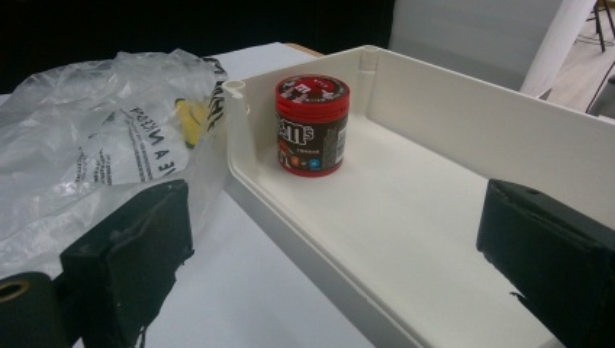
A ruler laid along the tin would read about 3.5 in.
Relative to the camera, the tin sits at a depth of 10.1 in.
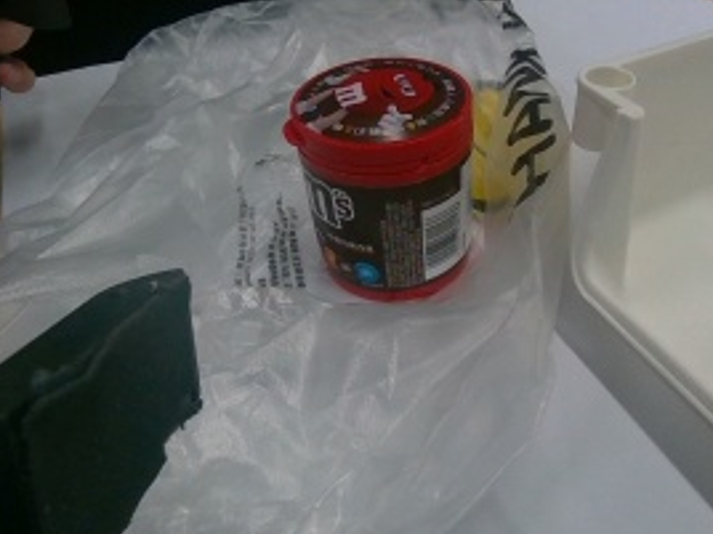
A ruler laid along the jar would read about 3.6 in.
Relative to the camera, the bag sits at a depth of 6.6 in.
